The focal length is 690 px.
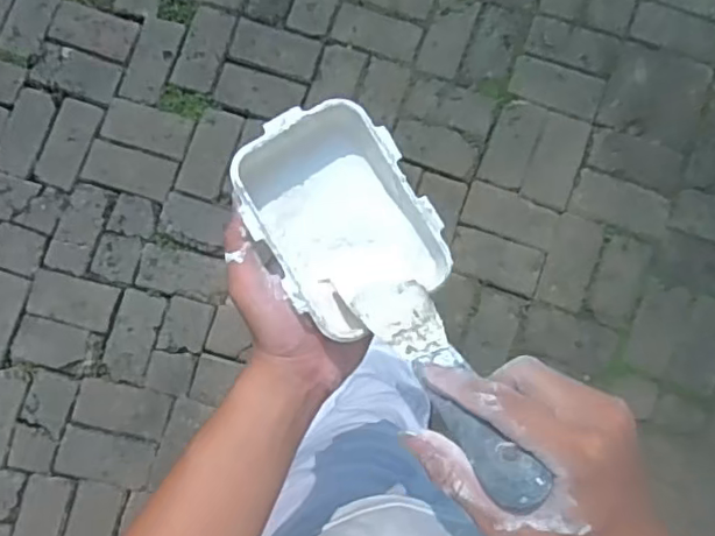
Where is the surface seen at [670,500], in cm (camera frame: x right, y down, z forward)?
(64.3, 47.8, 141.8)

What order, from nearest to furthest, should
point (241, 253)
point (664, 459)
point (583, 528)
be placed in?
point (583, 528) → point (241, 253) → point (664, 459)

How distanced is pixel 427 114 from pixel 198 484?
1.23 meters

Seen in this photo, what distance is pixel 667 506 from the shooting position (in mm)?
1418

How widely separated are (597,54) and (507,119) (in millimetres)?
257

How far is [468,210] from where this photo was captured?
1482 mm

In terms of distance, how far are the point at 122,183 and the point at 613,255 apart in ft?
3.51

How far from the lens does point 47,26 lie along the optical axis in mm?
1555

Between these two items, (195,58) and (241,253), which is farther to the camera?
(195,58)

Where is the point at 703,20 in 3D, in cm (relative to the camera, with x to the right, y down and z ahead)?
(77.3, -55.2, 153.8)

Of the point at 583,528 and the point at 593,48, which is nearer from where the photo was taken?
the point at 583,528

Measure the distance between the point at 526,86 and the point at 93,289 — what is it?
104.0cm

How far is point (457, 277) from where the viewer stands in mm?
1437

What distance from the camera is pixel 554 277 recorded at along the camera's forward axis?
1.46 meters

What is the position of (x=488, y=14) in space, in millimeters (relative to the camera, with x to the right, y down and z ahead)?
(293, -567, 1544)

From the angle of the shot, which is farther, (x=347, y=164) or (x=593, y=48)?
(x=593, y=48)

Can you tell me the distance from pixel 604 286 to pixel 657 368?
19.7 centimetres

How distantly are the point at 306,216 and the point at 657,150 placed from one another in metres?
1.25

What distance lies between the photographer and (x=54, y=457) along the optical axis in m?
1.43

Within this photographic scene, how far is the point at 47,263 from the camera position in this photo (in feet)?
4.89

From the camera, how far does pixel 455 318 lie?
4.685 feet

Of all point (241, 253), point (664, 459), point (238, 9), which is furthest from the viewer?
point (238, 9)

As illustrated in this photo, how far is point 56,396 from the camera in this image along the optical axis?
57.15 inches
